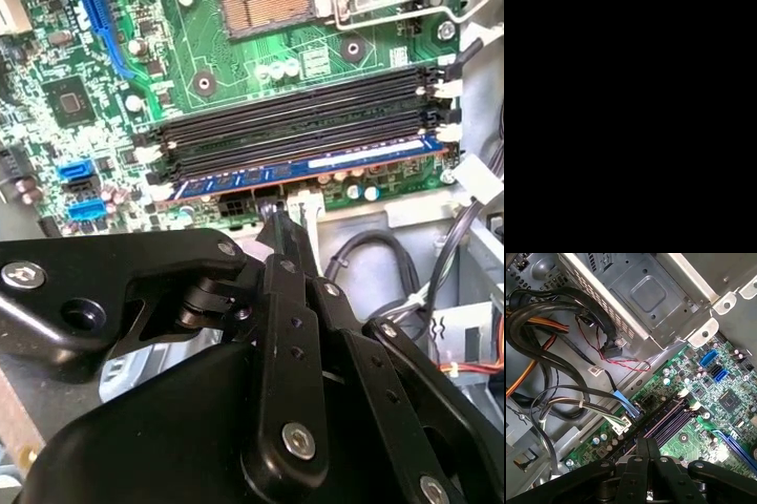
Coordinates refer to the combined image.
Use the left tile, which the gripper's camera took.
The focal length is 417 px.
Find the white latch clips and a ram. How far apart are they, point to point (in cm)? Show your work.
White latch clips: at (446, 132), depth ≈ 20.1 cm
Ram: at (299, 173), depth ≈ 19.6 cm
Gap in the image plane ≈ 7.5 cm
Depth gap = 20.1 − 19.6 = 0.5 cm
Total distance = √(gap in the image plane² + depth gap²) = √(7.5² + 0.5²) = 7.5 cm
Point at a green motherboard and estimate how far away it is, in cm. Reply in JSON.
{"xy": [216, 74], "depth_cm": 20.7}
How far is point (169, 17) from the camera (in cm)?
19.5
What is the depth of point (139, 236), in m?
0.10
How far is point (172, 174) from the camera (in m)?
0.22
